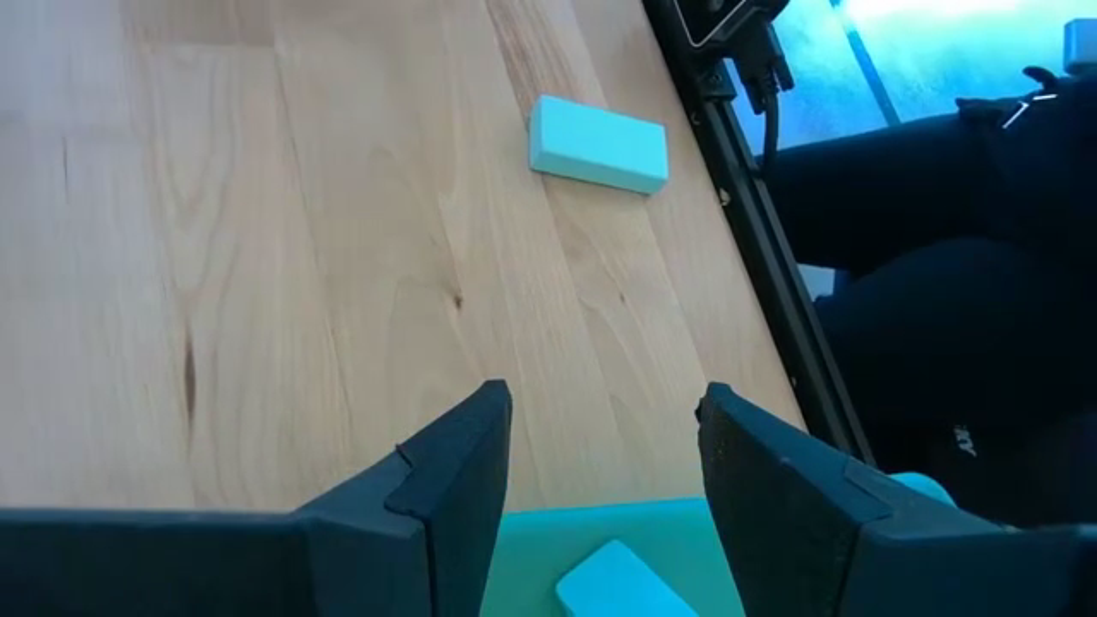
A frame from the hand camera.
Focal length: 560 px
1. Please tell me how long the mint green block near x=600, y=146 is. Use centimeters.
roughly 6.4 cm
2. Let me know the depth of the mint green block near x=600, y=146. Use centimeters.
roughly 23.9 cm
